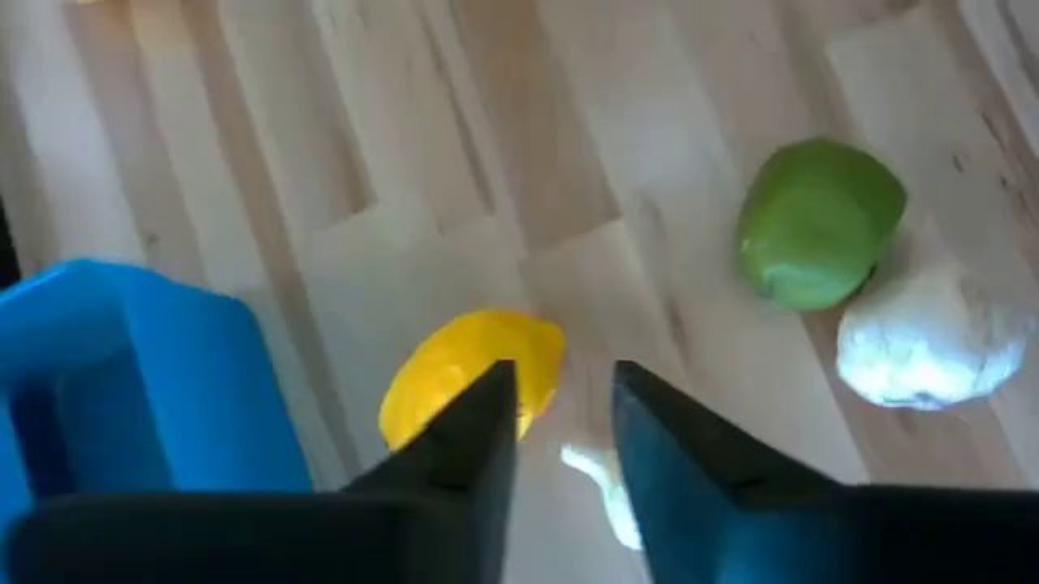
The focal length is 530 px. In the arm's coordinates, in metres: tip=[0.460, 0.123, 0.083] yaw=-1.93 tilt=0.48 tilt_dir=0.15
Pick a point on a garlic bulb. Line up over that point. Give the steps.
Garlic bulb: pixel (932, 339)
Spot straight below the gripper: (609, 363)
Offset right in the image: about 0.088 m
Offset up in the image: about 0.010 m
Image right, in the arm's axes = (cos(yaw), sin(yaw)) = (cos(-1.93), sin(-1.93)) = (-0.352, -0.936)
Image up, in the arm's axes = (-sin(yaw), cos(yaw)) = (0.936, -0.352)
Move = offset right * image right + offset up * image up = 0.088 * (-0.352, -0.936) + 0.010 * (0.936, -0.352) = (-0.022, -0.086) m
Target = tip + move = (0.460, 0.123) + (-0.022, -0.086) = (0.438, 0.037) m
Length of the move = sqrt((-0.022)^2 + (-0.086)^2) = 0.089 m
Lined up already (within 0.02 m)? 0.089 >= 0.02, so no
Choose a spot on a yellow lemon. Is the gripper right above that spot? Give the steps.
Yellow lemon: pixel (489, 338)
Spot straight below the gripper: (609, 363)
Offset right in the image: about -0.035 m
Offset up in the image: about 0.009 m
Image right, in the arm's axes = (cos(yaw), sin(yaw)) = (cos(-1.93), sin(-1.93)) = (-0.352, -0.936)
Image up, in the arm's axes = (-sin(yaw), cos(yaw)) = (0.936, -0.352)
Move = offset right * image right + offset up * image up = -0.035 * (-0.352, -0.936) + 0.009 * (0.936, -0.352) = (0.021, 0.030) m
Target = tip + move = (0.460, 0.123) + (0.021, 0.030) = (0.481, 0.153) m
Length of the move = sqrt(0.021^2 + 0.030^2) = 0.037 m
Lined up (within 0.02 m)? 0.037 >= 0.02, so no
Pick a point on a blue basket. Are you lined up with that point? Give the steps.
Blue basket: pixel (182, 407)
Spot straight below the gripper: (609, 363)
Offset right in the image: about -0.130 m
Offset up in the image: about -0.012 m
Image right, in the arm's axes = (cos(yaw), sin(yaw)) = (cos(-1.93), sin(-1.93)) = (-0.352, -0.936)
Image up, in the arm's axes = (-sin(yaw), cos(yaw)) = (0.936, -0.352)
Move = offset right * image right + offset up * image up = -0.130 * (-0.352, -0.936) + (-0.012) * (0.936, -0.352) = (0.035, 0.126) m
Target = tip + move = (0.460, 0.123) + (0.035, 0.126) = (0.495, 0.249) m
Length of the move = sqrt(0.035^2 + 0.126^2) = 0.131 m
Lined up (within 0.02 m)? 0.131 >= 0.02, so no
